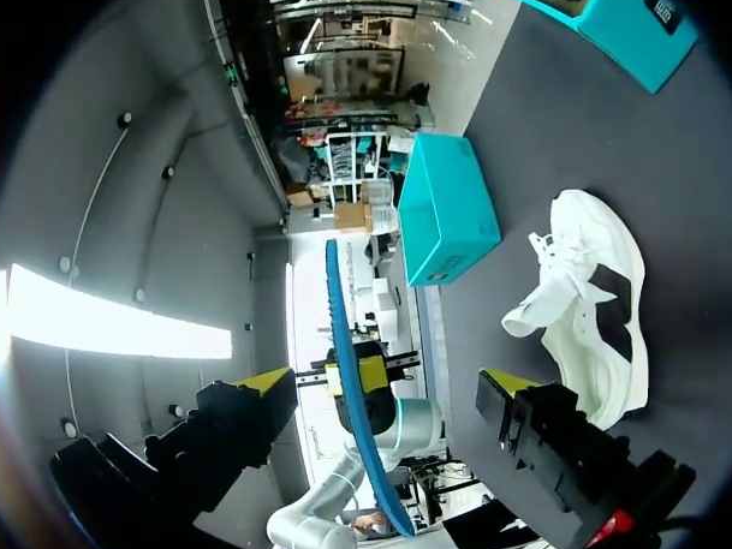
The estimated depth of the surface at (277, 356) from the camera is 4.61 metres.
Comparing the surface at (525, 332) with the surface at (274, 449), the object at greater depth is the surface at (274, 449).
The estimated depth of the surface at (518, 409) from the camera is 0.06 metres.
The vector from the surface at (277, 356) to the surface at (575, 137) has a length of 5.17 metres.
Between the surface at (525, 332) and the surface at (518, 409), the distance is 0.18 metres.
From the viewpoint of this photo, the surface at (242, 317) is 4.37 metres away.
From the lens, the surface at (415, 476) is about 1.65 metres away.
